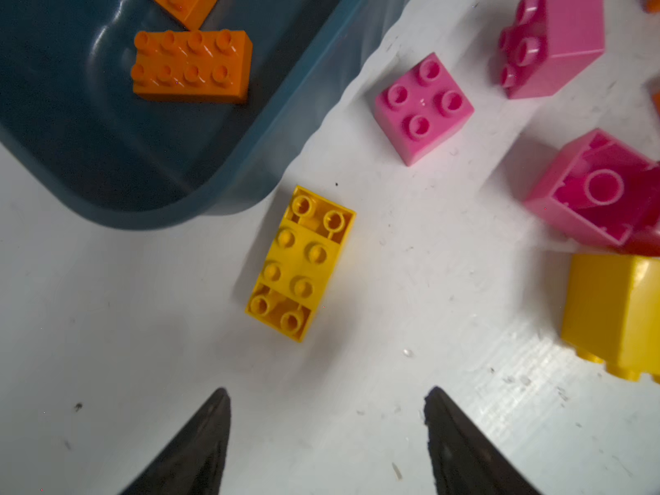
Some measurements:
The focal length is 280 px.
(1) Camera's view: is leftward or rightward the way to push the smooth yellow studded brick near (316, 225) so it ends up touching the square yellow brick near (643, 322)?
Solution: Rightward
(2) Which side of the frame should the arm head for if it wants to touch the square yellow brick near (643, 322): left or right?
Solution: Right
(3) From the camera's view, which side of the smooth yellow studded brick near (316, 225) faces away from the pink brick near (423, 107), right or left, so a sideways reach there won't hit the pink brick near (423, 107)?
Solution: Left
